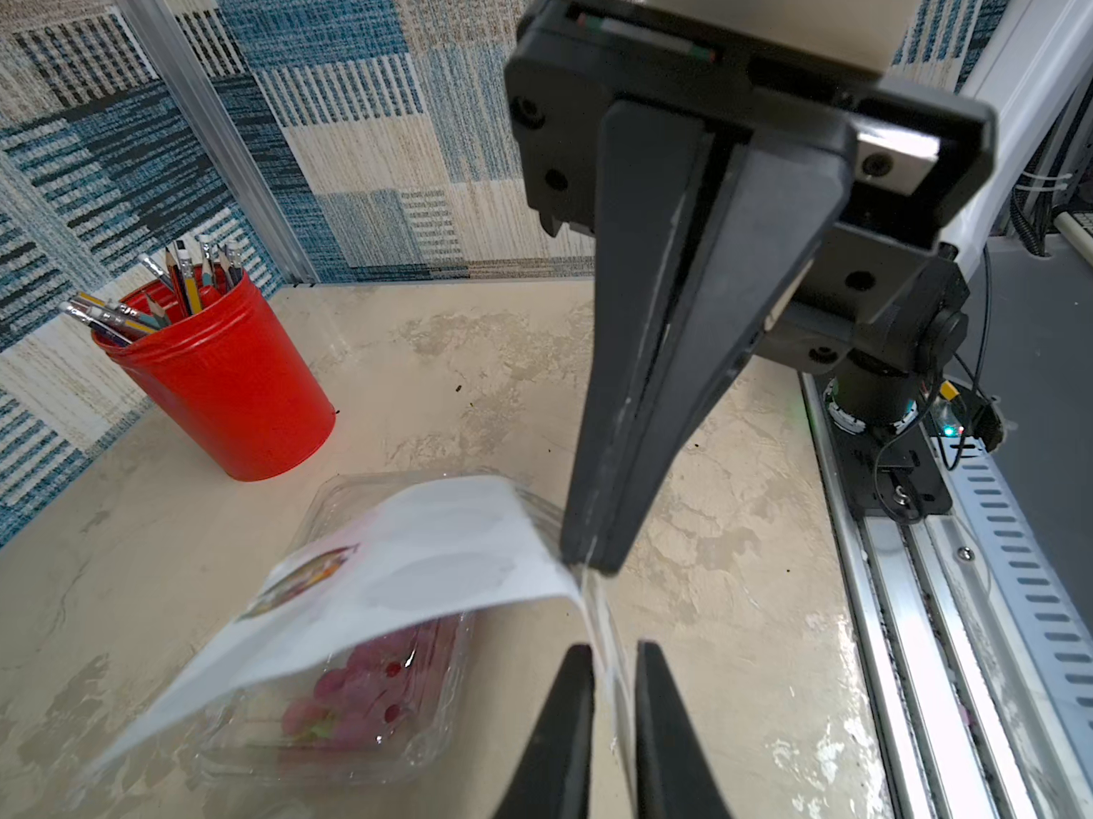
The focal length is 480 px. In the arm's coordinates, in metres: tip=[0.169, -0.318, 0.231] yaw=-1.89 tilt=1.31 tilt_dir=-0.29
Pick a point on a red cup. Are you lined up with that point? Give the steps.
Red cup: pixel (223, 372)
Where the gripper would land, going straight down: below the picture
Gap right in the picture ≈ -0.329 m
Gap up in the picture ≈ 0.261 m
Picture right, in the arm's axes = (cos(yaw), sin(yaw)) = (cos(-1.89), sin(-1.89)) = (-0.314, -0.949)
Picture up, in the arm's axes = (-sin(yaw), cos(yaw)) = (0.949, -0.314)
Move = gap right × picture right + gap up × picture up = -0.329 × (-0.314, -0.949) + 0.261 × (0.949, -0.314) = (0.351, 0.230) m
New position = tip + move = (0.169, -0.318) + (0.351, 0.230) = (0.520, -0.088) m
Distance to move = √(0.351² + 0.230²) = 0.420 m
Lined up (within 0.02 m)? 0.420 ≥ 0.02, so no
